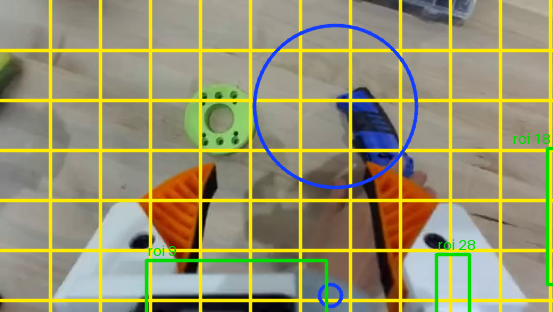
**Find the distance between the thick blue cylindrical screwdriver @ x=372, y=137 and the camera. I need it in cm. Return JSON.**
{"answer_cm": 35.2}

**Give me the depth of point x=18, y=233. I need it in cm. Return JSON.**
{"answer_cm": 39.9}

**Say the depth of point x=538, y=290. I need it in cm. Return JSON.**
{"answer_cm": 44.5}

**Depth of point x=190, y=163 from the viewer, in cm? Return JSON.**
{"answer_cm": 40.2}

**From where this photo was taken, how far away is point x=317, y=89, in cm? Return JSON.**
{"answer_cm": 40.2}

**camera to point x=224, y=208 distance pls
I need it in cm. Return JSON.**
{"answer_cm": 41.0}

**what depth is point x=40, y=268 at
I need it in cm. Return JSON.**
{"answer_cm": 40.5}

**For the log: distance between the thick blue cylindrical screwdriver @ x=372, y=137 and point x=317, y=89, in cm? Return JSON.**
{"answer_cm": 9.8}

